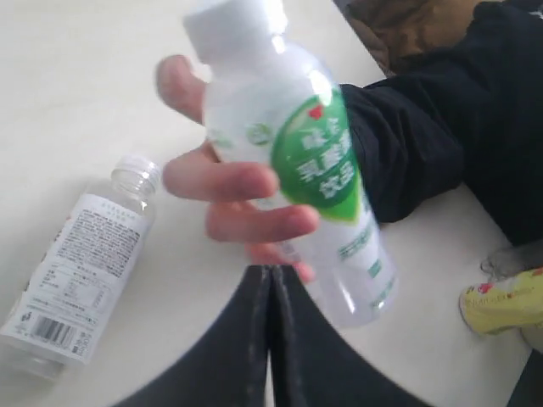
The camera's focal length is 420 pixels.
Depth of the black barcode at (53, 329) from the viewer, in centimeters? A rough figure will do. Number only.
28
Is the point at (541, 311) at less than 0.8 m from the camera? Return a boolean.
True
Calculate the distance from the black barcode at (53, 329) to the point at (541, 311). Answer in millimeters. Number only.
467
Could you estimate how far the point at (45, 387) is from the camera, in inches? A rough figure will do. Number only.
12
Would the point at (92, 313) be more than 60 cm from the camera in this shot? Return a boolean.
False
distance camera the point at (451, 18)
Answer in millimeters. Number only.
788
